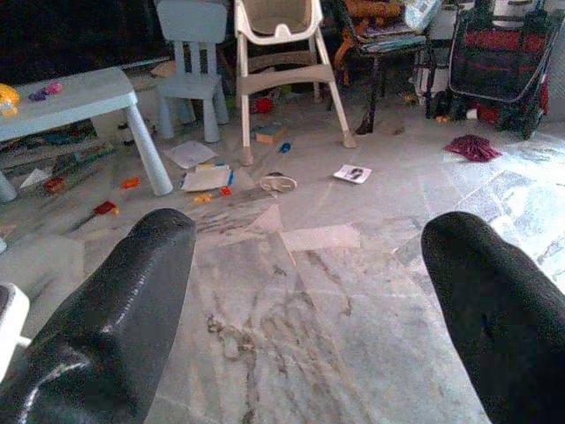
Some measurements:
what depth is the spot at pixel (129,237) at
79 millimeters.

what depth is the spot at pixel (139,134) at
1408 millimeters.

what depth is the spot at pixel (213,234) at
1342 millimeters.

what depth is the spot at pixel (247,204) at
1474 millimeters.

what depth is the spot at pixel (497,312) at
71 millimeters.

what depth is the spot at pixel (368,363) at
898 millimeters.

